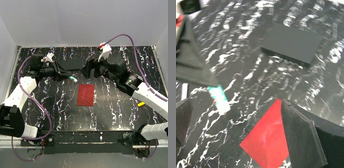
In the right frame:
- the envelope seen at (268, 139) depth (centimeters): 42.1
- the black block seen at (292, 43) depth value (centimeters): 49.0
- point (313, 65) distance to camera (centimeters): 47.8
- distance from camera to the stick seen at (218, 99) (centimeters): 25.4
